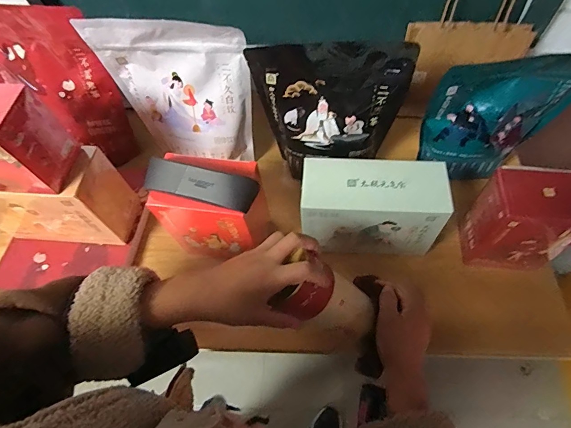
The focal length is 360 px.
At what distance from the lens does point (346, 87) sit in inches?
19.95

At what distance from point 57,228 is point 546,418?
5.197 ft

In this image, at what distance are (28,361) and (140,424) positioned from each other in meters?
0.127

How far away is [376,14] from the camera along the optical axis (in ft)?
1.968

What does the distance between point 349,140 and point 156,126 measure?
1.106ft

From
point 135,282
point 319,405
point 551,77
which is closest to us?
point 135,282

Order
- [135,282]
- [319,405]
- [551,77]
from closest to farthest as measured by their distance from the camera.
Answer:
[135,282], [551,77], [319,405]

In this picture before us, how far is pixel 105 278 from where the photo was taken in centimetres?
36.3

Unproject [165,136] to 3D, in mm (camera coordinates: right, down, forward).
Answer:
(-209, -137, 654)

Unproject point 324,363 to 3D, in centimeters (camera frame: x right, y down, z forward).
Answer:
(14.4, 53.9, 128.5)

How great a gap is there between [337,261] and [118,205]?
1.201 feet

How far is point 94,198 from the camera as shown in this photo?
0.540 meters

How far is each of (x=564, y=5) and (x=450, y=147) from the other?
33.2cm

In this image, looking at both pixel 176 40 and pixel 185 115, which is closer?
pixel 176 40

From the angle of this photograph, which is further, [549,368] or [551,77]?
[549,368]

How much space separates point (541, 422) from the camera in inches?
47.85

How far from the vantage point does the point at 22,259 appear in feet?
2.018

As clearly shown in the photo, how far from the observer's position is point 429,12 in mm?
596

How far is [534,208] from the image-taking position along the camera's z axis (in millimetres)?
461

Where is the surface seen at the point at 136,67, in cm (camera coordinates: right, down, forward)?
(-22.7, -22.6, 57.5)

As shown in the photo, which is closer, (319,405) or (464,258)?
(464,258)

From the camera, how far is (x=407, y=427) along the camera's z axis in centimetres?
35.1

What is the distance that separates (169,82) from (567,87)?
59.0cm
